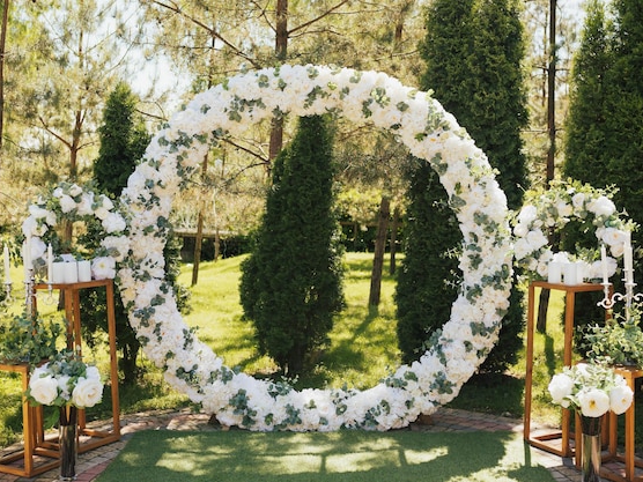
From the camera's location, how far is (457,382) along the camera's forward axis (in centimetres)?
544

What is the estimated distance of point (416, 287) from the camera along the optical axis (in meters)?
6.74

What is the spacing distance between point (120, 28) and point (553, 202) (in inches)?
279

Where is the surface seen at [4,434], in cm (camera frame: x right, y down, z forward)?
(-252, 153, 541)

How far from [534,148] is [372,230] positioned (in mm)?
12870

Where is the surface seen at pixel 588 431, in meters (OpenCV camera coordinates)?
(1.59, 1.14, 4.07)

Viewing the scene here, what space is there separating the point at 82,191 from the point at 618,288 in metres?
4.59

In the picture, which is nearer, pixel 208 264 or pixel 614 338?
pixel 614 338

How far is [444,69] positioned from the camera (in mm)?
6635

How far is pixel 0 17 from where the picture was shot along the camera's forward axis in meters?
14.4

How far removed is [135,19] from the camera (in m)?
9.75

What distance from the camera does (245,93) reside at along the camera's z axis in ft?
18.0

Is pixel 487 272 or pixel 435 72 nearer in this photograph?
pixel 487 272

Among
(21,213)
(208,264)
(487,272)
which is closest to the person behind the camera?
(487,272)

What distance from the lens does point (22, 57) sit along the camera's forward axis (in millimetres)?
9376

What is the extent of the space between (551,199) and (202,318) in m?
7.51

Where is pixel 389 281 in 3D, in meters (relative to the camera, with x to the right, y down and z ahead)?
(1.47, 0.88, 14.82)

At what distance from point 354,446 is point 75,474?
6.42 ft

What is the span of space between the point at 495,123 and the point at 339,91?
1.87 meters

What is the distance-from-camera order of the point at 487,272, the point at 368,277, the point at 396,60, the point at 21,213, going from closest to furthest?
the point at 487,272
the point at 396,60
the point at 21,213
the point at 368,277

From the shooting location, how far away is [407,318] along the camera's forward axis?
6.74 meters

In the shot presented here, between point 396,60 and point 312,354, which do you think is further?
point 396,60

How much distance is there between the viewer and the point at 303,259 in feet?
22.9
